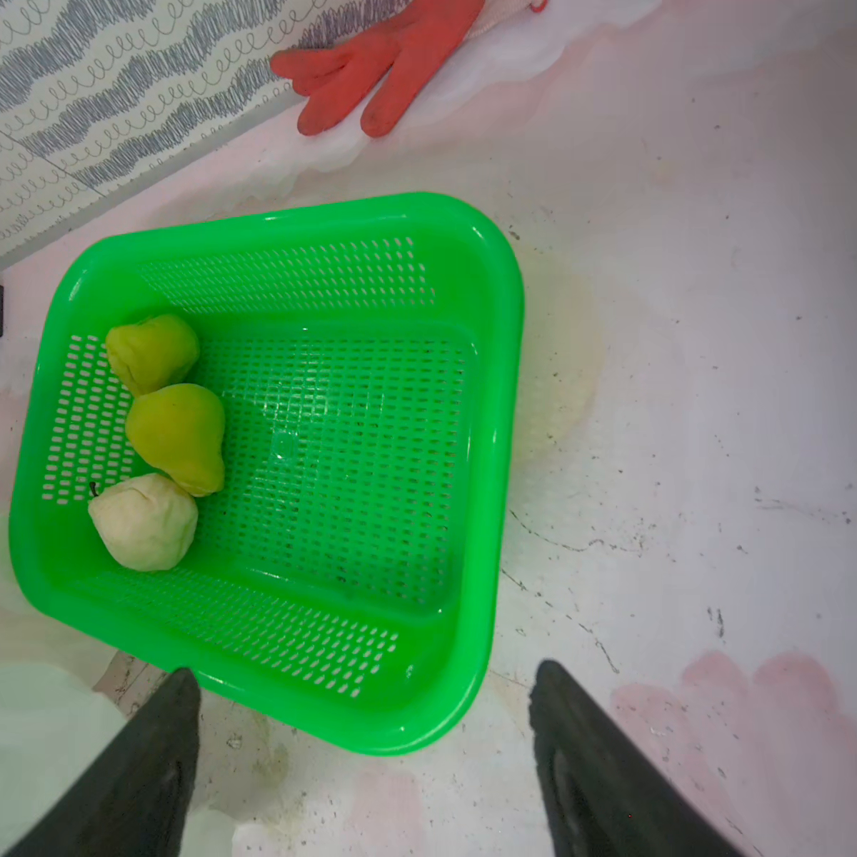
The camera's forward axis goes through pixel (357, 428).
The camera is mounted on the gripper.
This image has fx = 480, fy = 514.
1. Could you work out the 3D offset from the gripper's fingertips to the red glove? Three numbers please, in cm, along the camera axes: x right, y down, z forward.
[0.2, -31.4, 29.1]
